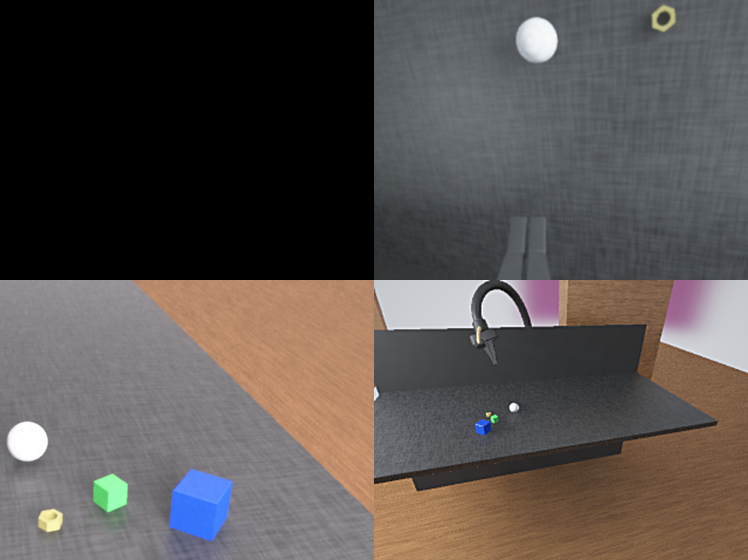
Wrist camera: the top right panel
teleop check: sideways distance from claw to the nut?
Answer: 115 millimeters right
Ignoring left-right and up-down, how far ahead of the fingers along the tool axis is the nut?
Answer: 210 millimeters
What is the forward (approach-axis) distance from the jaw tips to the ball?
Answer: 206 millimeters
